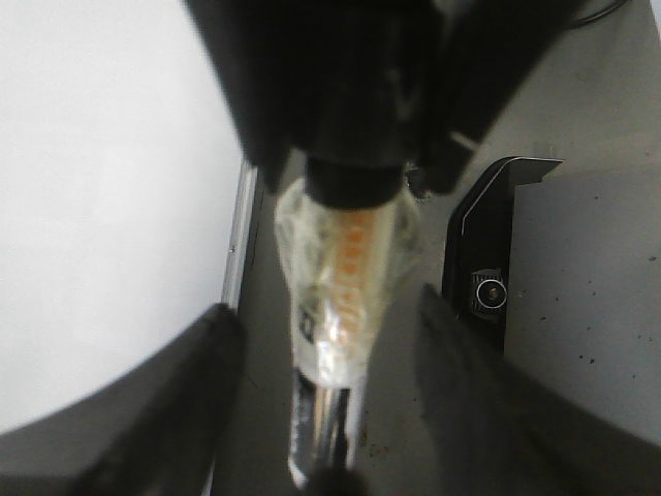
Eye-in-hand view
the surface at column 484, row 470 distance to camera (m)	0.078
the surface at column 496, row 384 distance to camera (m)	0.084
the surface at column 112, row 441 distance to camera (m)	0.066
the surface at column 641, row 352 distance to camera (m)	0.534
